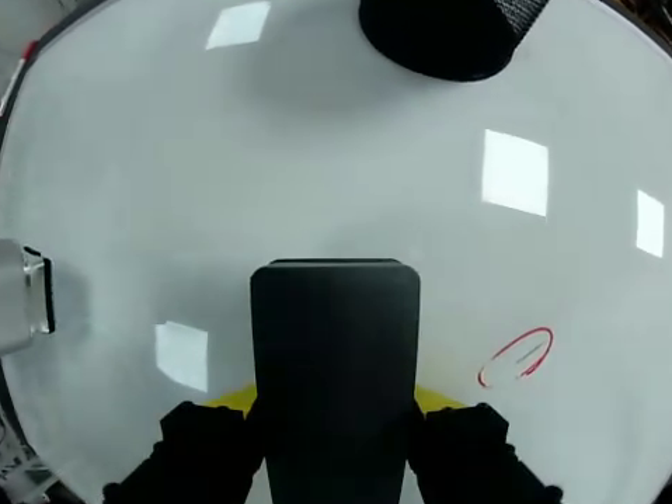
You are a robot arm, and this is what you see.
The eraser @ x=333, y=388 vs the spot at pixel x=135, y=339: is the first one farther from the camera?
Nope.
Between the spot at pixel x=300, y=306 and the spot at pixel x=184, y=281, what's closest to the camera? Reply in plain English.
From the camera's viewpoint, the closer of the spot at pixel x=300, y=306 and the spot at pixel x=184, y=281 is the spot at pixel x=300, y=306.
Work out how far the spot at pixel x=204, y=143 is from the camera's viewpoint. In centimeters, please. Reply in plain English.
The camera depth at the spot at pixel x=204, y=143 is 13.0 centimetres.
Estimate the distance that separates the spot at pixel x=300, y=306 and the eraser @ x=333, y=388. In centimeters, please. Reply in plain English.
Measured point to point, the spot at pixel x=300, y=306 and the eraser @ x=333, y=388 are 2.7 centimetres apart.
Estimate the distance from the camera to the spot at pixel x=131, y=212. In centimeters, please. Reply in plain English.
The depth of the spot at pixel x=131, y=212 is 13.5 centimetres.
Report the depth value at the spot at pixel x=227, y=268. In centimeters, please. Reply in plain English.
The depth of the spot at pixel x=227, y=268 is 12.9 centimetres.
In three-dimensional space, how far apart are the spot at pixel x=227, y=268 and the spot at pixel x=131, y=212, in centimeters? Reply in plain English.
Straight-line distance, the spot at pixel x=227, y=268 to the spot at pixel x=131, y=212: 7.2 centimetres.
